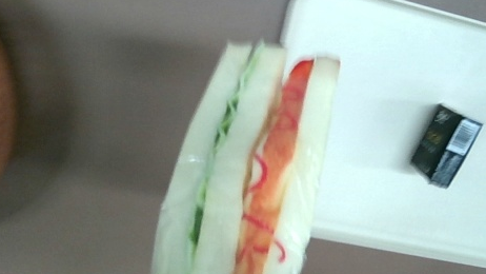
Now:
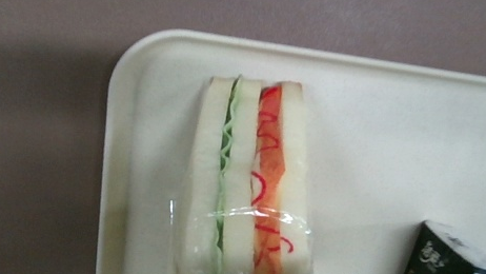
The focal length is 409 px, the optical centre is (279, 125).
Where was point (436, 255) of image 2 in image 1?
[444, 116]
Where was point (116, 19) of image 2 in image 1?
out of view
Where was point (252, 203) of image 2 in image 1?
moved
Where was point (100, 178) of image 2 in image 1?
hidden
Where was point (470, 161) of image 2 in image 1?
[471, 72]
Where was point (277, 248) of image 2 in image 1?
moved
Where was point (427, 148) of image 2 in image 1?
[448, 61]
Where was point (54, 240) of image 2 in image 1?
hidden
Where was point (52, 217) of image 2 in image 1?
hidden
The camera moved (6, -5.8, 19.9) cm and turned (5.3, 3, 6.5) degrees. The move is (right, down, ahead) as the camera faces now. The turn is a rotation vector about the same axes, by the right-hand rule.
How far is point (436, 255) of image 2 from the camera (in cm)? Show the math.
In image 1: (444, 116)
Lens distortion: small
Without the rotation = (444, 116) rotated by (-5.3, -3, -6.5) degrees = (420, 137)
Shift in y = 137 - 255 = -118 px
Pixels from centre = 137 - 125 = 12 px
Depth = (focal length * move down - pixels from centre * move ahead) / shift = (409 * (-5.8) - 12 * 19.9) / (-118) = (-2372.2 - 238.8) / (-118) = -2611 / (-118) = 22.1 cm
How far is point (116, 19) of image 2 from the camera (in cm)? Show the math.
In image 1: out of view, so can't triangulate
Depth by eye ≈ 20.1 cm
